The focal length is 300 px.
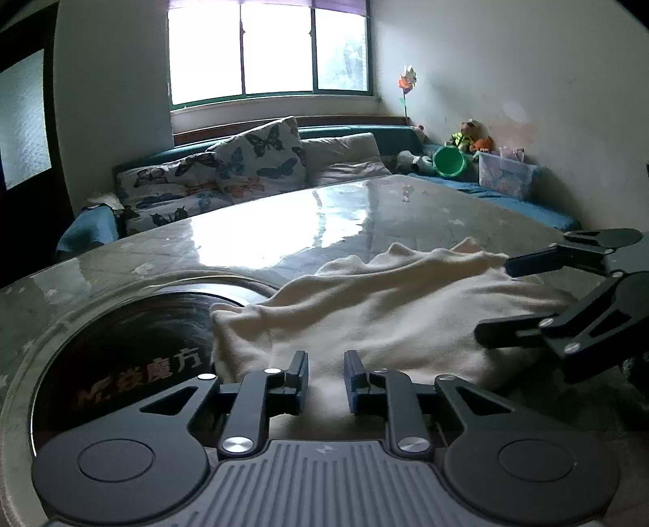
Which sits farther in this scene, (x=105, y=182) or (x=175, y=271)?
(x=105, y=182)

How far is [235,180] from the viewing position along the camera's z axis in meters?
1.599

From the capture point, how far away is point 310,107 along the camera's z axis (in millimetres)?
2420

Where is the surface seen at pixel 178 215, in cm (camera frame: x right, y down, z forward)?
(-75.4, -35.2, 137.9)

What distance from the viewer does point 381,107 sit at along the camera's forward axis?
2.692 m

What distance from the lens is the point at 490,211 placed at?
471 millimetres

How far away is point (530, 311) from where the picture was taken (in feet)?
0.628

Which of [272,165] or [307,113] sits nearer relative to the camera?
[272,165]

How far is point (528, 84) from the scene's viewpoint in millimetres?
1358

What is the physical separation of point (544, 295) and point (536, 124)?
2068 millimetres

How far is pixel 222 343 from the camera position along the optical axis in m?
0.194

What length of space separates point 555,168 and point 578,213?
13.14 inches

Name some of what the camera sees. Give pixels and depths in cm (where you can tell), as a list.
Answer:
- glossy stone table (252, 239): 38.3 cm
- cream garment (385, 308): 22.0 cm
- green bucket (448, 162): 194.6 cm
- round dark inset (134, 357): 20.9 cm
- clear box (505, 172)

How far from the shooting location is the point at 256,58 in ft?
6.858

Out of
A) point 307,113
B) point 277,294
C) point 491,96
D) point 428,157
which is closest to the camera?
point 277,294

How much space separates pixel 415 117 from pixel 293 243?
2.646 m

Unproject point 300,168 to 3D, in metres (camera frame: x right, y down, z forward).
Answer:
(-0.166, -0.720, 1.788)

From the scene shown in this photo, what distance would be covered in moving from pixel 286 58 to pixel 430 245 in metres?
2.795
